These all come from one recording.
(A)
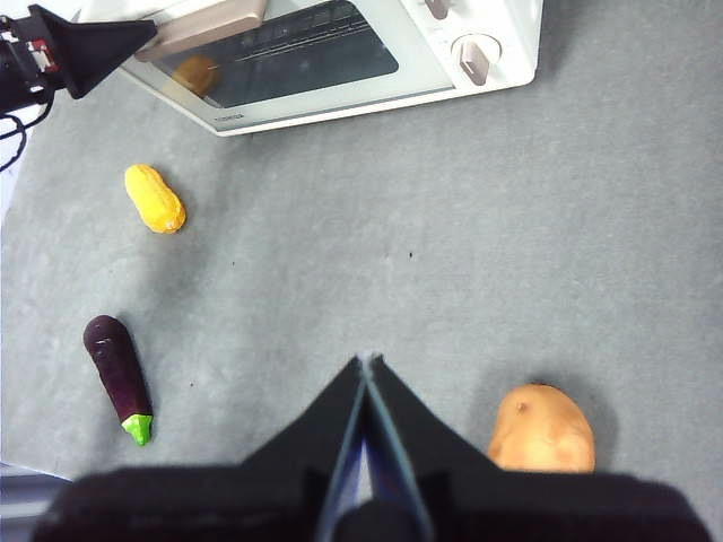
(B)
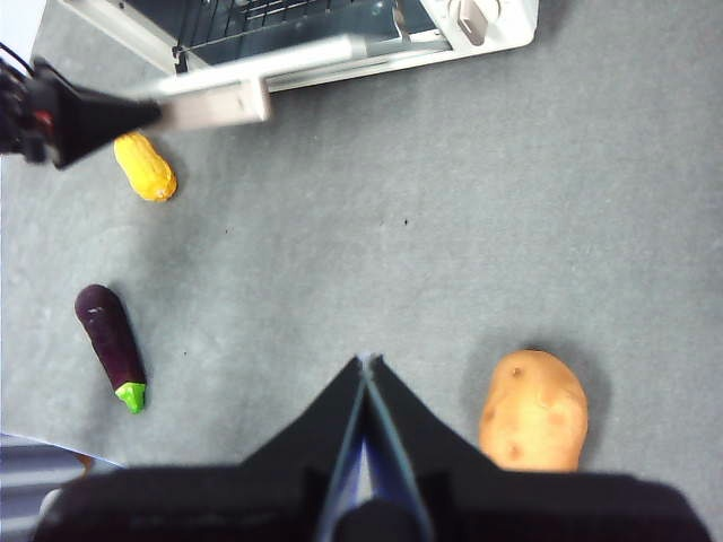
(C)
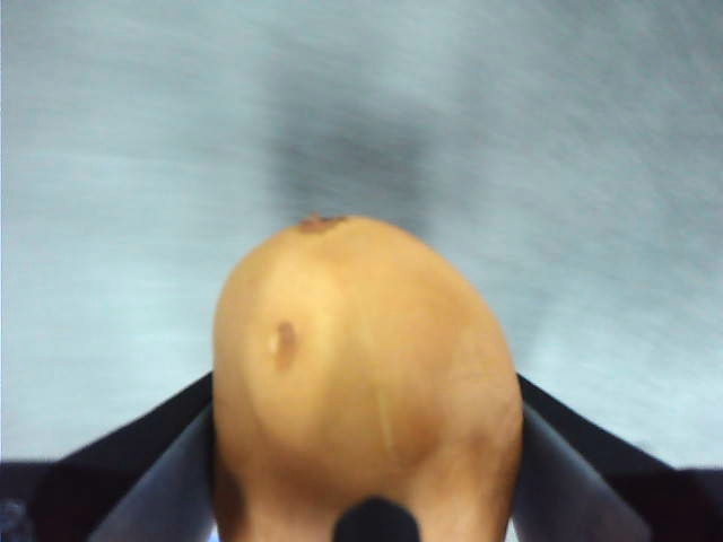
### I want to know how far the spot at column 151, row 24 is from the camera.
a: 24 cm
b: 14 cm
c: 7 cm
b

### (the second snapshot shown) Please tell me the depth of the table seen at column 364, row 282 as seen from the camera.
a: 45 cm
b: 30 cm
a

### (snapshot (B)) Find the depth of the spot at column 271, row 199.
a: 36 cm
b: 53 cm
b

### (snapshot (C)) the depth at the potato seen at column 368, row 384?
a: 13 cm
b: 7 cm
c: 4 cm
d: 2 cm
b

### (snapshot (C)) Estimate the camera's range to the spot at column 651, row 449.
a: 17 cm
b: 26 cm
a

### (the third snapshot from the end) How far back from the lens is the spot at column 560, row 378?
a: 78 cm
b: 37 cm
b

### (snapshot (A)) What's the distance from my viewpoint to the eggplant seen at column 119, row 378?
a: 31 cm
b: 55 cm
b

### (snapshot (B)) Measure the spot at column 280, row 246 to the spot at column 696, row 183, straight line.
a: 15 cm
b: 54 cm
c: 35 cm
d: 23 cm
c

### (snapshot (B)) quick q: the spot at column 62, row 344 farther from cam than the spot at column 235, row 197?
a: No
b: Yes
b

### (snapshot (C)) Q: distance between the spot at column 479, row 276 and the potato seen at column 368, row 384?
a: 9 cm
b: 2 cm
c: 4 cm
a

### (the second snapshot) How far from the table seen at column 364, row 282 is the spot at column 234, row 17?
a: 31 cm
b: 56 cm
a

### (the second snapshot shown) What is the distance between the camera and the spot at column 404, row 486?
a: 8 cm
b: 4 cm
a

